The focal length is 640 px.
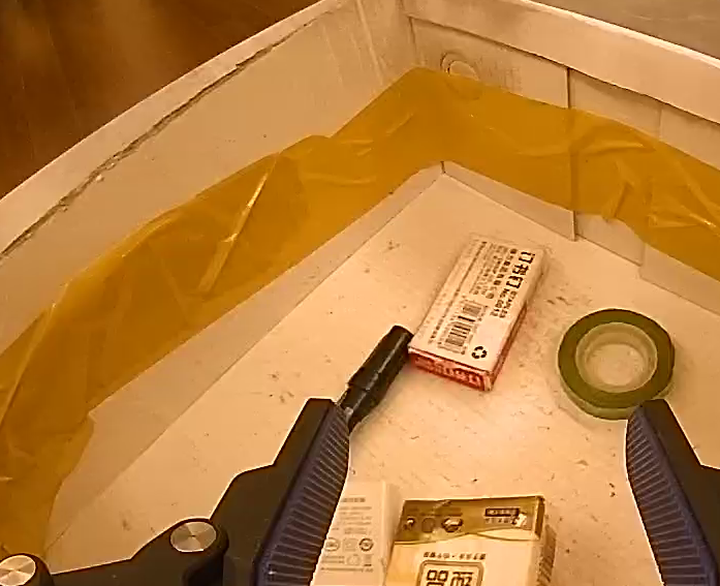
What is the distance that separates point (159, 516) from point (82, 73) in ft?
5.937

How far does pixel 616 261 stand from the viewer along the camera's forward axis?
0.907ft

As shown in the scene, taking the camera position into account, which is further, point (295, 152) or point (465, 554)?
point (295, 152)

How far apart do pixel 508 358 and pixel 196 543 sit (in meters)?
0.201

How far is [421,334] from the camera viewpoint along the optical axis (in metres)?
0.265

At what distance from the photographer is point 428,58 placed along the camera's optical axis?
27.9 cm

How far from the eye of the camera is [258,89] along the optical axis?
242 millimetres

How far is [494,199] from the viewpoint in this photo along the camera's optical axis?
1.043 ft

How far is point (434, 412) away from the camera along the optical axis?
25.8 cm

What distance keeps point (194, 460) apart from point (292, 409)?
5.2 centimetres

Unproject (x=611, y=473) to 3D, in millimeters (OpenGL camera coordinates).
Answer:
(92, -70, -220)

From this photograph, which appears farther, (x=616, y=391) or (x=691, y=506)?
(x=616, y=391)

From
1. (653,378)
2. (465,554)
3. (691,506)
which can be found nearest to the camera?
(691,506)

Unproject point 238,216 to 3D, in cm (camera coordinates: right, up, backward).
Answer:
(-5.2, 3.1, -26.6)

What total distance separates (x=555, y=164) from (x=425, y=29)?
0.085 metres

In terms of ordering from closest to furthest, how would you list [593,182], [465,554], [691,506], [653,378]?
[691,506] < [465,554] < [653,378] < [593,182]

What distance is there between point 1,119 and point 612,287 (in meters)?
1.986

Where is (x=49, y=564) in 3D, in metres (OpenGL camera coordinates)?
(-0.154, -0.129, -0.260)

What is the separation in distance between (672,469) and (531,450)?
0.500ft

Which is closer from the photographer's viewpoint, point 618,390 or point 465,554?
point 465,554

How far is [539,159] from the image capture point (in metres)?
0.266

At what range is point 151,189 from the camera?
9.12 inches

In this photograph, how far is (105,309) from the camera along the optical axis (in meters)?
0.242
